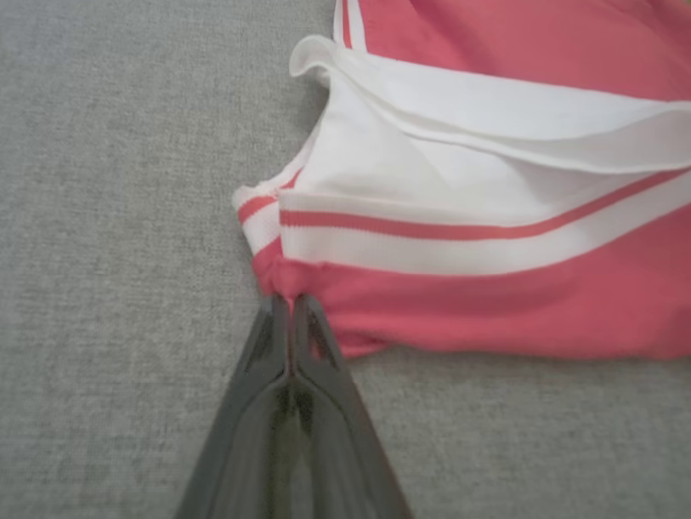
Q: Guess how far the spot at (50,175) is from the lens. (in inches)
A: About 4.0 inches.
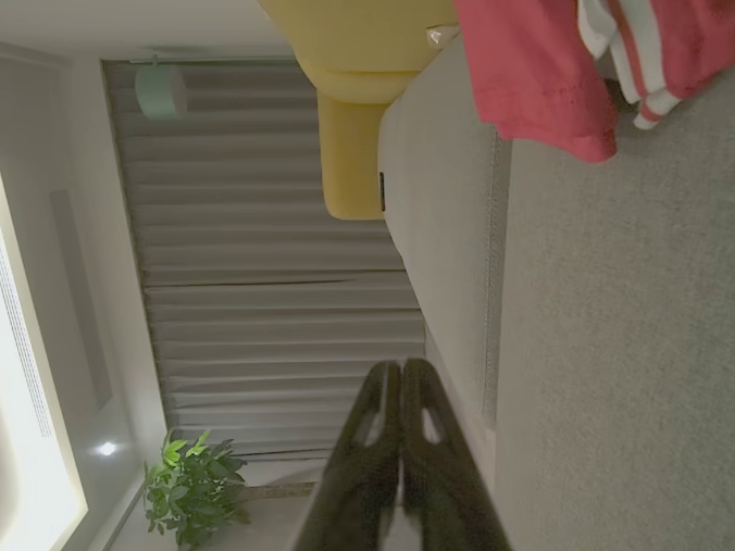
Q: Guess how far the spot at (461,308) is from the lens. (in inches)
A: About 28.5 inches.
